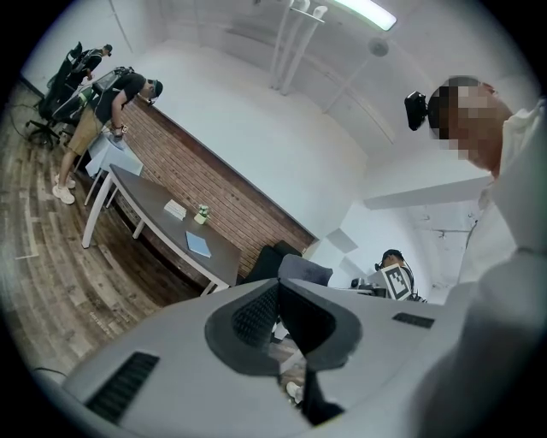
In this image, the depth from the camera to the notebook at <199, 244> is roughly 2.5 feet.
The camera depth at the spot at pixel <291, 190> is 4.8 feet.
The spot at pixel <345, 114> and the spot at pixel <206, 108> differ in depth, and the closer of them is the spot at pixel <206, 108>.
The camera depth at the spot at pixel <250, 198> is 4.9 feet.
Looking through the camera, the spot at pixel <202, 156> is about 4.5 feet away.
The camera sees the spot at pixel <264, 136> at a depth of 4.6 feet.
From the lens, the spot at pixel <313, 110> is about 5.2 feet away.
